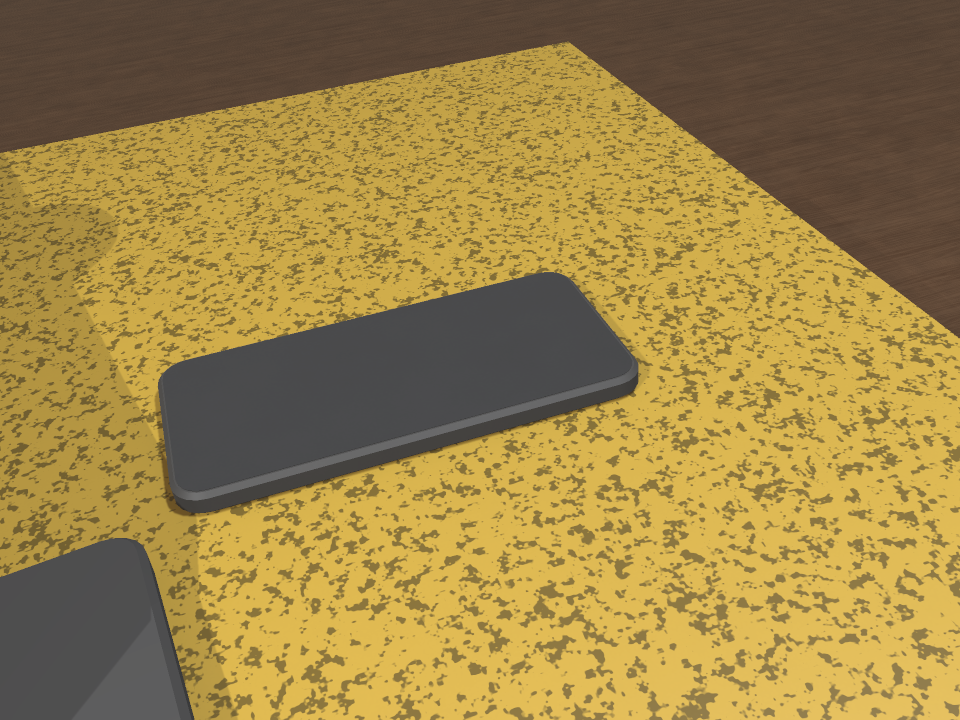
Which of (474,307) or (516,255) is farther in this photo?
(516,255)

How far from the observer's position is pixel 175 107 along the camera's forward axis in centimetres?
231.2

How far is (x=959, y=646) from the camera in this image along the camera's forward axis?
23.1 cm

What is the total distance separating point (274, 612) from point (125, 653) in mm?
37

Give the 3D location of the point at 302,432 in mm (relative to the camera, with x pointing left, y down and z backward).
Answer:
(53, 22, -298)

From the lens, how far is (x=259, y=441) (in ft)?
0.97

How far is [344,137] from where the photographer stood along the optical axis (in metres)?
0.49

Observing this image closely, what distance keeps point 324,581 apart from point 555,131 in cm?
28.3

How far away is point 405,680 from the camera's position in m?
0.23

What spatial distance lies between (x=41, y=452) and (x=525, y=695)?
176 mm

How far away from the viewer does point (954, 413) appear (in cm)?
29.5

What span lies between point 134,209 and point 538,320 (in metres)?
0.21

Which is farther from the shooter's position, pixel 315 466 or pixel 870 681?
pixel 315 466

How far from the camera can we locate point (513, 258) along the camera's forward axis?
38.5 cm

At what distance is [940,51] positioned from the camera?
2.23m

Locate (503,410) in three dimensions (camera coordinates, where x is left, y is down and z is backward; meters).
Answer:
(-0.007, 0.015, -0.300)

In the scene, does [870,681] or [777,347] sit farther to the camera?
[777,347]
